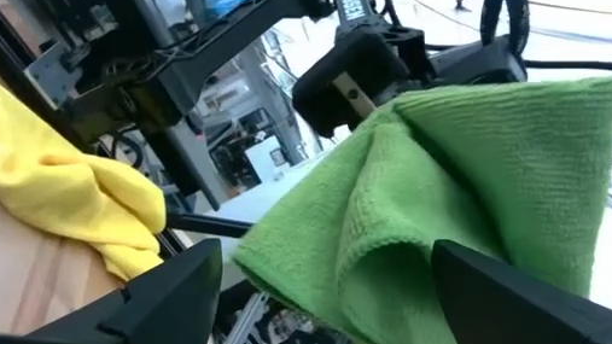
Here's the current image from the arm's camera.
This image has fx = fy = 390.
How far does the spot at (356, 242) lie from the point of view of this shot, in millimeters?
The camera is 106 millimeters from the spot at (356, 242).
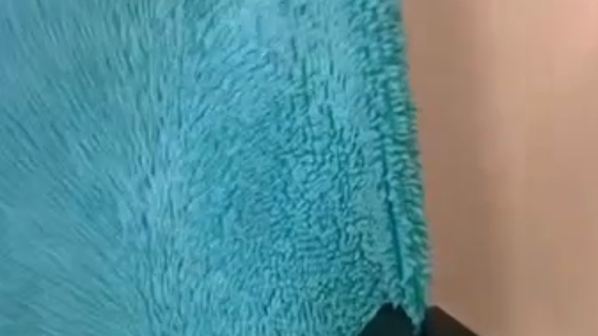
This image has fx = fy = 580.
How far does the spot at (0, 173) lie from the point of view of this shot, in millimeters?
The camera is 152 millimeters from the spot at (0, 173).
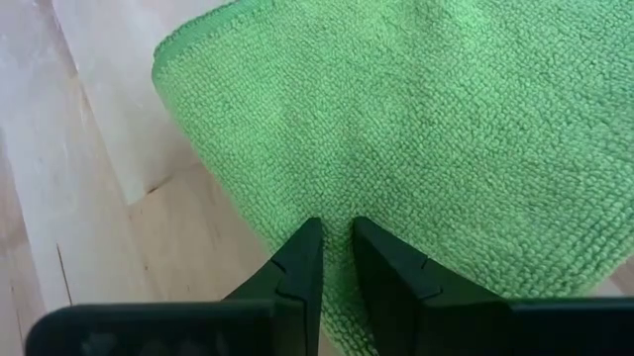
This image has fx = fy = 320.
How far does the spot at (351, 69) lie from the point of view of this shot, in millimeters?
The camera is 123 millimeters from the spot at (351, 69).
